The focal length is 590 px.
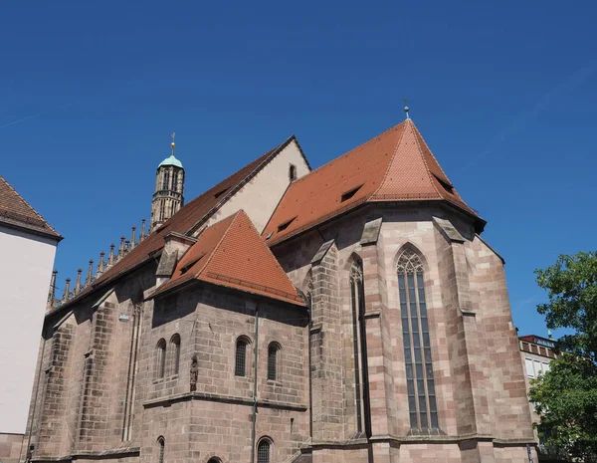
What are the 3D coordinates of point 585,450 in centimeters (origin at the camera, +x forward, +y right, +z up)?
(2069, 1011, -771)

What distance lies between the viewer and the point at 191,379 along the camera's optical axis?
17172mm

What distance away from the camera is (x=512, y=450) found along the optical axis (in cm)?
1759

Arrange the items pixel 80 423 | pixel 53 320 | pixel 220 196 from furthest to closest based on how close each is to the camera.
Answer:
pixel 53 320, pixel 220 196, pixel 80 423

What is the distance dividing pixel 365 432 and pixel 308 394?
267 cm

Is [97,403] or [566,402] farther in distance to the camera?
[97,403]

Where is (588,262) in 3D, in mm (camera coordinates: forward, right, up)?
(21875, 10800, -1149)

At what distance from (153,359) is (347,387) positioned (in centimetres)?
637

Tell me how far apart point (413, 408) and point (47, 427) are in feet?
56.8

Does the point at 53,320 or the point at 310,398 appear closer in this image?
the point at 310,398

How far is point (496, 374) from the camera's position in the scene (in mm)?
18953

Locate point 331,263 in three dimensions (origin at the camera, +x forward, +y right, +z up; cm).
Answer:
(2038, 116, -110)

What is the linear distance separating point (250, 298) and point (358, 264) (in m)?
3.91

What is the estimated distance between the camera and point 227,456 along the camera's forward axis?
1698cm

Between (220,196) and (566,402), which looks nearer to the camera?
(566,402)

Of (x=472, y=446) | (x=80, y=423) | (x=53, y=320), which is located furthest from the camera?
(x=53, y=320)

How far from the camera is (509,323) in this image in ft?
63.6

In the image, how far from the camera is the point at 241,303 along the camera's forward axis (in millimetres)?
19219

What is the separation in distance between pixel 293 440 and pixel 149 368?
17.1 feet

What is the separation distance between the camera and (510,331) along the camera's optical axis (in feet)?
63.1

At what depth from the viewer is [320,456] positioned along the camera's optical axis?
57.6 ft

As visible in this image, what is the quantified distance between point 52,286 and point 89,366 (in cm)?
1912

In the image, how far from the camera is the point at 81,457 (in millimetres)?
22453
